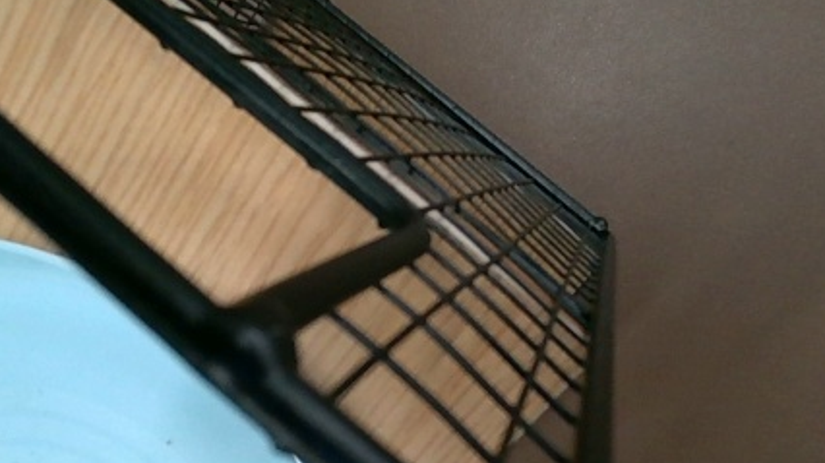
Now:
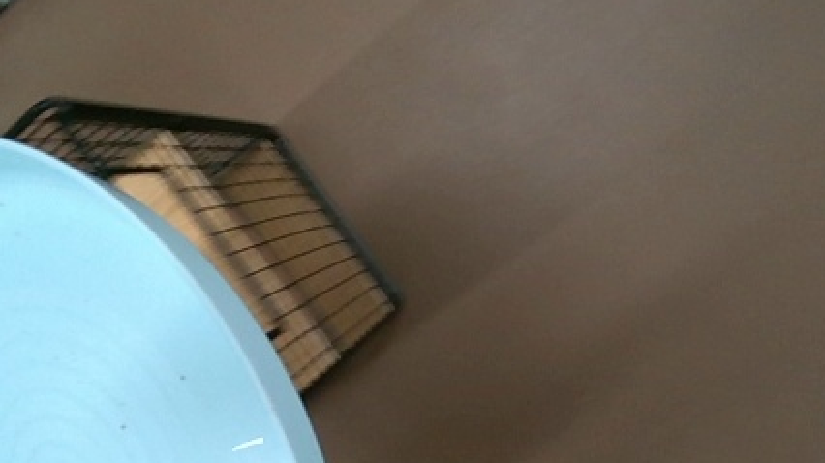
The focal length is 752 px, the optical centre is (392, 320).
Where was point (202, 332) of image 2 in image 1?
moved
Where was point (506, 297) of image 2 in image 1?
[808, 163]
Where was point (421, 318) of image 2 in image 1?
[641, 250]
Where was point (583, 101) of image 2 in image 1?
out of view
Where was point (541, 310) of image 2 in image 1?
out of view
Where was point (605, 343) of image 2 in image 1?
out of view
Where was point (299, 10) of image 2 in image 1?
out of view
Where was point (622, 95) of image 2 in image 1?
out of view
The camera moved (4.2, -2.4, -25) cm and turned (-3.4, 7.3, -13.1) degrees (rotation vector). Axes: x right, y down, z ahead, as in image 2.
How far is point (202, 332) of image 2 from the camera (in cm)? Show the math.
Match in image 1: it moved, so can't triangulate
Depth: about 15.9 cm
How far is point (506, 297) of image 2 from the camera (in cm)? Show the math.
Match in image 1: (808, 163)
Lens distortion: small
Corrected for the turn = (808, 163) rotated by (3.4, -7.3, 13.1) degrees = (722, 211)
Shift in x = 722 - 506 = 216 px
Pixels from centre = 722 - 392 = 330 px
Depth = (focal length * move right - pixels from centre * move ahead) / shift = (752 * 4.2 - 330 * (-25)) / 216 = (3158.4 - (-8250)) / 216 = 11408.4 / 216 = 52.8 cm
